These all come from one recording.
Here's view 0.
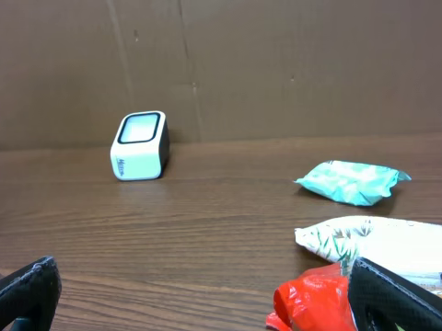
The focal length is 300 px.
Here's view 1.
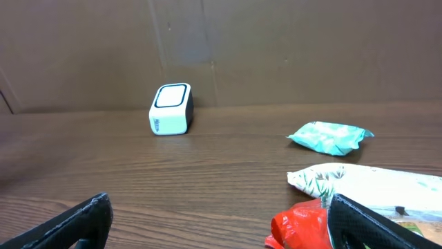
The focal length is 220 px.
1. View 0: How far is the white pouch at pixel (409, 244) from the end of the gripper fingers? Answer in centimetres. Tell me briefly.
My estimate: 24.9 cm.
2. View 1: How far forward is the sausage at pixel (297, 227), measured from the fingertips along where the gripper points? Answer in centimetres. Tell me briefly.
Approx. 8.2 cm.
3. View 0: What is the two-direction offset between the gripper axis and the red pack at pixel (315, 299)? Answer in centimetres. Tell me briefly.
Move the gripper 8.1 cm right and 10.7 cm down.
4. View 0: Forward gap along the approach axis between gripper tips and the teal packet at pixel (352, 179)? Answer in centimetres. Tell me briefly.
The teal packet at pixel (352, 179): 28.4 cm.
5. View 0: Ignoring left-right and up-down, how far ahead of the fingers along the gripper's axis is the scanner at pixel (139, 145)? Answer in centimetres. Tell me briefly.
41.0 cm or so.
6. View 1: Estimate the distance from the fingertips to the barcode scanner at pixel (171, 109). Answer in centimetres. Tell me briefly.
Looks like 44.0 cm.
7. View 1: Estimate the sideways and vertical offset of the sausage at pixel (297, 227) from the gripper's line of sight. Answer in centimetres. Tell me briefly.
Go 7.5 cm right and 10.8 cm down.
